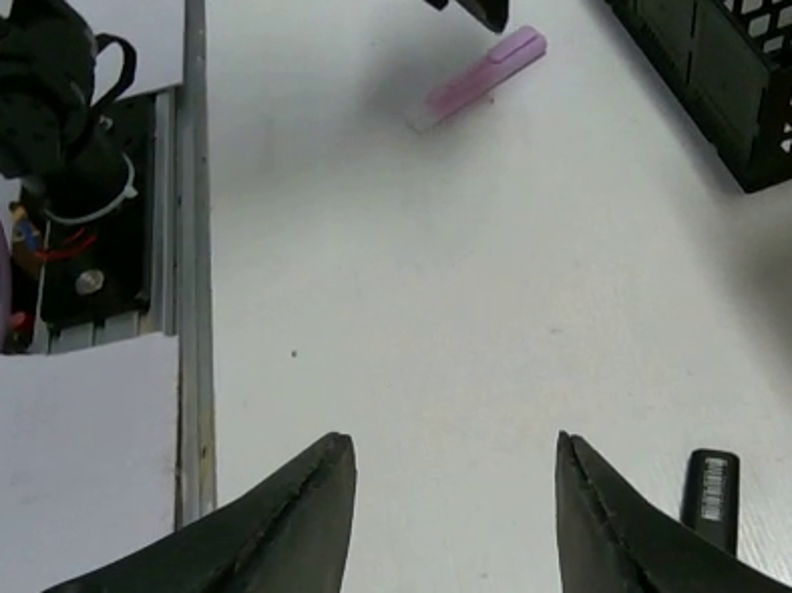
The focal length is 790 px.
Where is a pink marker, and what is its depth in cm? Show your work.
Position in the image: (523, 47)
Opposite edges: (410, 124), (541, 35)
Apparent size = sqrt((541 - 410)**2 + (124 - 35)**2) = 158 px
Actual size ~ 11.6 cm
Depth = focal length * actual size / apparent size = 790 * 11.6 / 158 = 58.0 cm
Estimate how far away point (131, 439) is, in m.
0.450
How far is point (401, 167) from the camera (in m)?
0.536
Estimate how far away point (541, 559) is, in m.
0.386
